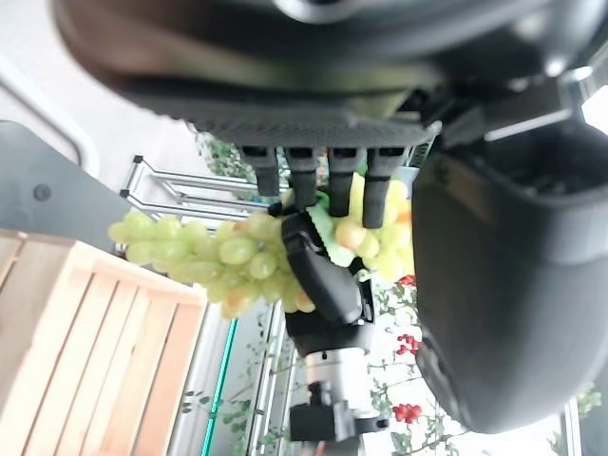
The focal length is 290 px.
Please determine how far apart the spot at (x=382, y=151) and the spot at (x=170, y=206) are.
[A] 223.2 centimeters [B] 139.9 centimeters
B

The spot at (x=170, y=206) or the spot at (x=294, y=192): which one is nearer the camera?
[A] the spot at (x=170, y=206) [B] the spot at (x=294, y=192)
B

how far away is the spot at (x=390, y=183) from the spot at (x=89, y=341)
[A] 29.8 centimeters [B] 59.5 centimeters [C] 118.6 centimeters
B

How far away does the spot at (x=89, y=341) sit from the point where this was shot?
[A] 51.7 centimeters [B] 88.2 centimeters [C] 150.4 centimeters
A

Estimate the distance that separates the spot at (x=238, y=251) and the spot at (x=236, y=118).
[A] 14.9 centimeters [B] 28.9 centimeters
A

